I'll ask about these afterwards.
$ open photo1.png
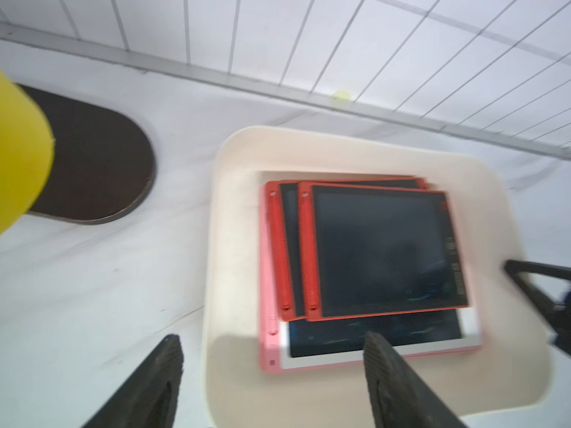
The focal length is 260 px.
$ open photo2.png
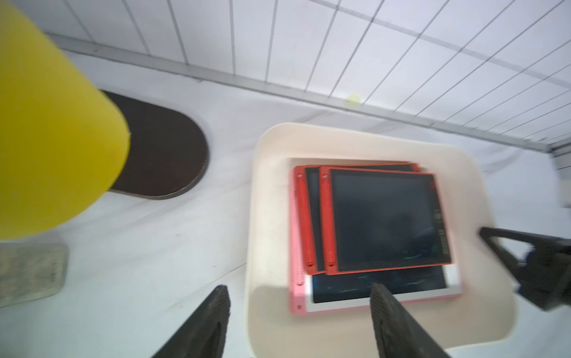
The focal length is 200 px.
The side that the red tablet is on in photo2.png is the right.
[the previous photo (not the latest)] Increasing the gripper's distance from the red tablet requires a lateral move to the left.
